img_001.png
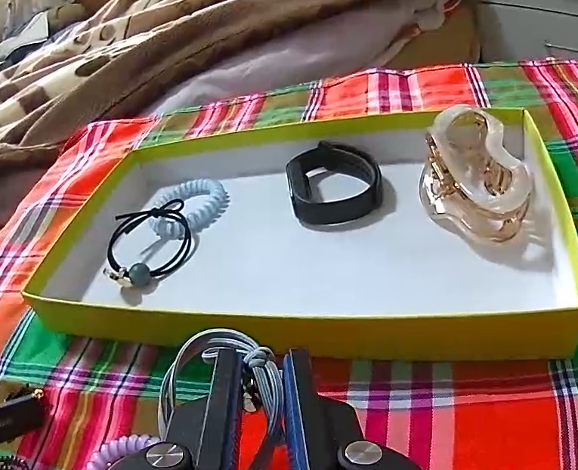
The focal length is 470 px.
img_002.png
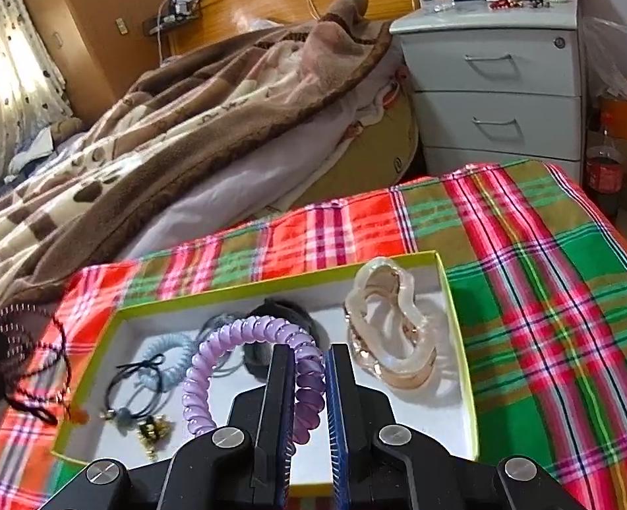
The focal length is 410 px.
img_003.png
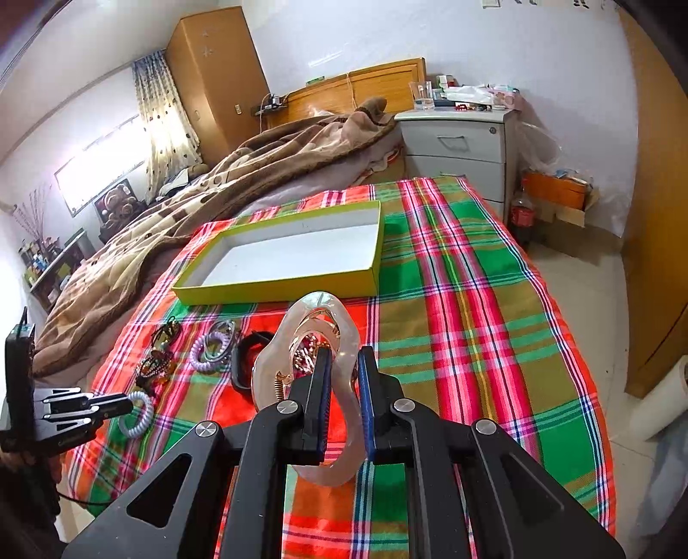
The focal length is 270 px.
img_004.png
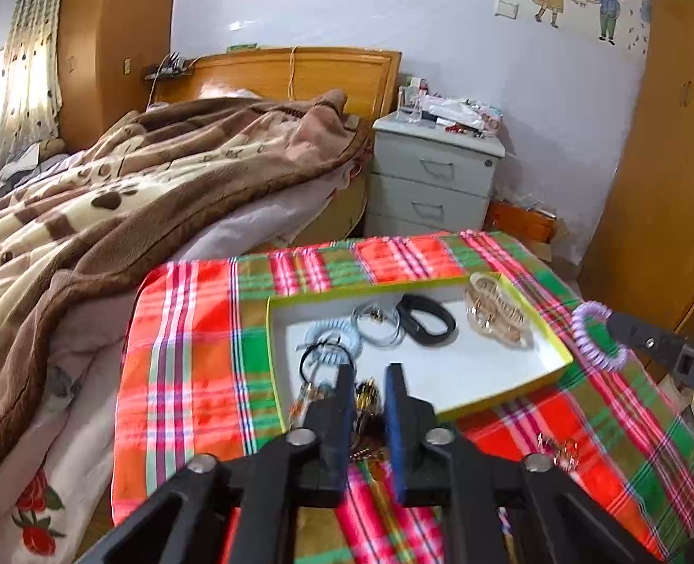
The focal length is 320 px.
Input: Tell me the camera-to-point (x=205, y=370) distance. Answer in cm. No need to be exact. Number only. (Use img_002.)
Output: 14
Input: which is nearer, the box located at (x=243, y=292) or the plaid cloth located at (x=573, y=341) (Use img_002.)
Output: plaid cloth
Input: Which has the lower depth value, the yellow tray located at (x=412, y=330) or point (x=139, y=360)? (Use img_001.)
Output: yellow tray located at (x=412, y=330)
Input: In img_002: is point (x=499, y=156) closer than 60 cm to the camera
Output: no
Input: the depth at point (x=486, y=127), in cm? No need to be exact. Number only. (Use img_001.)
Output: 23
